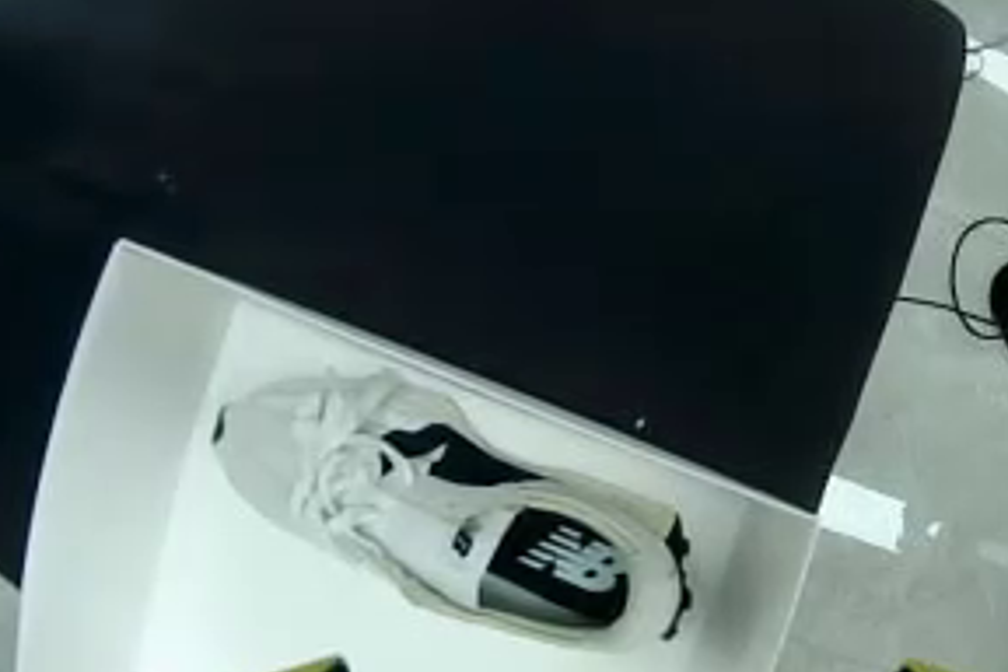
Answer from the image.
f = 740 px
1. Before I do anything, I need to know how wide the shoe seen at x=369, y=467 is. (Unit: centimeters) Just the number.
8.8
